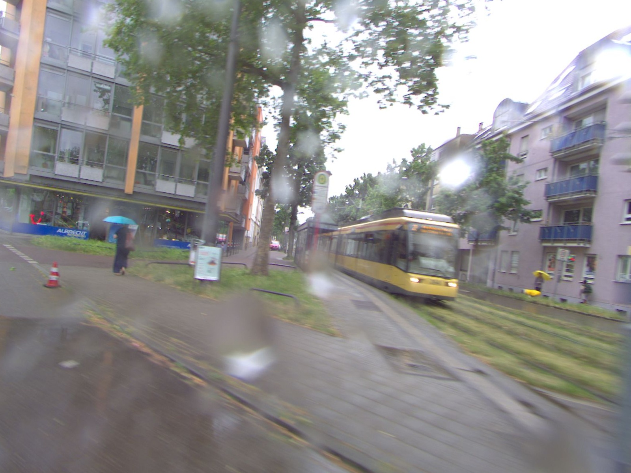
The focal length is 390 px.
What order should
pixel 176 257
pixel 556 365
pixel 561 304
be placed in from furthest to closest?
pixel 561 304 > pixel 176 257 > pixel 556 365

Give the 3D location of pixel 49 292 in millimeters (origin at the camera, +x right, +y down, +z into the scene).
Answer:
(-5429, 1100, 7594)

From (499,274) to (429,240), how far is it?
779 inches

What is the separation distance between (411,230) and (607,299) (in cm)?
1399

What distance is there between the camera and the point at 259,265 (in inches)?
510

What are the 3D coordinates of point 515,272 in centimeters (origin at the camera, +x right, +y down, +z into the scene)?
(1446, 251, 2911)

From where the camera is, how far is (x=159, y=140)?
22349 mm

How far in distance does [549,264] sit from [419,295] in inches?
670

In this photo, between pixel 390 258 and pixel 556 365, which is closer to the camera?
pixel 556 365

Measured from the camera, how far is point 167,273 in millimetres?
11710

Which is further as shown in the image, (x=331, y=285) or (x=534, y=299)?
(x=534, y=299)

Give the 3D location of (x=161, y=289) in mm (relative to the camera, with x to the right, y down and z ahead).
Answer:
(-3901, 1294, 9621)

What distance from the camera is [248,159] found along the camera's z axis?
36.0 meters

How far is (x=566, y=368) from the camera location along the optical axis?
6741 millimetres

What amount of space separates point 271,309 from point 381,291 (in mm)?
6259

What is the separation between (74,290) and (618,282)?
2406 centimetres

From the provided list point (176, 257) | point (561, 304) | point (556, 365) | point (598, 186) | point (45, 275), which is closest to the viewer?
point (556, 365)

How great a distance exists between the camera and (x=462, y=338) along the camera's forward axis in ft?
26.4

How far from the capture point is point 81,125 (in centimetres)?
2027

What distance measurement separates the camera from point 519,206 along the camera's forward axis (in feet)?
86.1

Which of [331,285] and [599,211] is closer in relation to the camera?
[331,285]

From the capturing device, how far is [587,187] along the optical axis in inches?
891

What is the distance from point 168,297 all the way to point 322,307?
3567mm
